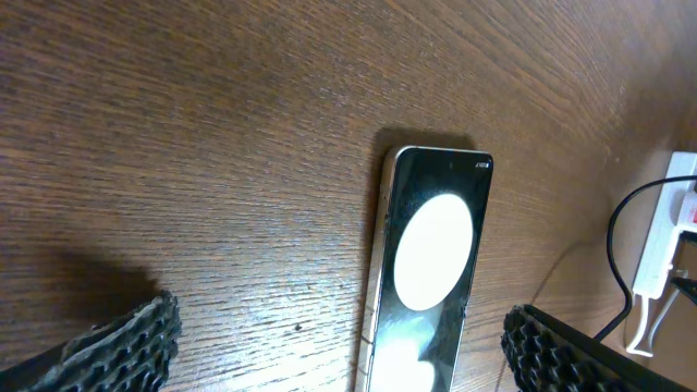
Prompt: Please tell me if, in the camera image, the end effector must shift up or down to be aimed at the phone.
Response: up

Prompt: Is the gripper going to be short of the phone even after moving 2 inches in the direction it points? Answer yes or no.
Response: yes

Prompt: Looking at the image, how far left or right of the fingertips is the phone?
Response: right 1.5 inches

